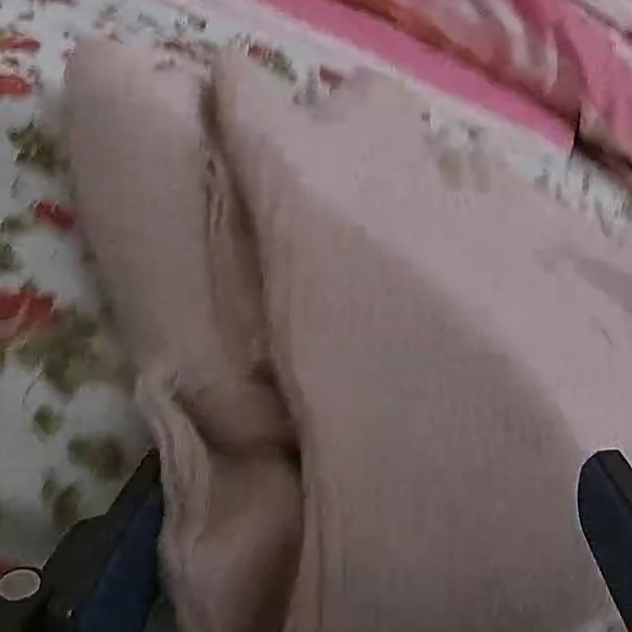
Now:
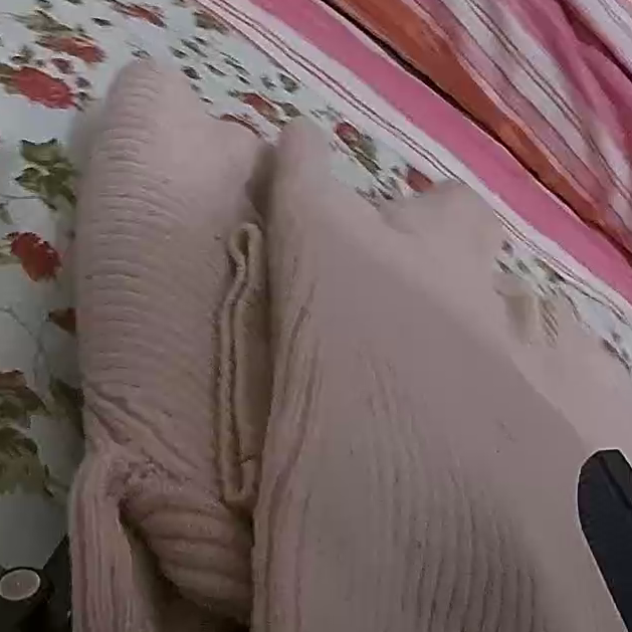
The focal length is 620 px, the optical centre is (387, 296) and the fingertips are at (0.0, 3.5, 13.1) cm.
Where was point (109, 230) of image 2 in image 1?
[101, 188]
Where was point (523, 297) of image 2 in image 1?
[452, 158]
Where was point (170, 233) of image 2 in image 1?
[149, 177]
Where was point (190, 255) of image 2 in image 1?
[171, 191]
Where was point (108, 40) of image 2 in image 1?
[37, 31]
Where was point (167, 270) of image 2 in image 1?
[156, 208]
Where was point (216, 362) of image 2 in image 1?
[215, 267]
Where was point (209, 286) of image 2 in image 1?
[194, 212]
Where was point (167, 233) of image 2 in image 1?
[146, 178]
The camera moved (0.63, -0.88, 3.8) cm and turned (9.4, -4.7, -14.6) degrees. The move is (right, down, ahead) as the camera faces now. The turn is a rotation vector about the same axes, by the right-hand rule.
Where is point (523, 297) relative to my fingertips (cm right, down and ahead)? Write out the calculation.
In image 1: (452, 158)
Lens distortion: too large to triangulate
Depth by eye ≈ 31.8 cm
Right of the camera = (x - centre x) * depth / focal length = (523 - 387) * 31.8 / 620 = 7.0 cm
Down from the camera = (y - centre y) * depth / focal length = (297 - 296) * 31.8 / 620 = 0.1 cm
Offset = (right, down, depth) - fingertips = (7.0, 0.1, 31.8) - (0.0, 3.5, 13.1) = (7.0, -3.4, 18.7) cm
Is that point where the fingertips would close? no
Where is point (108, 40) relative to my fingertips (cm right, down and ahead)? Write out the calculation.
In image 1: (37, 31)
Lens distortion: too large to triangulate
Depth by eye ≈ 21.1 cm
Right of the camera ≈ -11.0 cm
Down from the camera ≈ -10.1 cm
Offset = (right, down, depth) - fingertips = (-11.0, -10.1, 21.1) - (0.0, 3.5, 13.1) = (-11.0, -13.6, 8.0) cm
Is that point where the fingertips would close? no
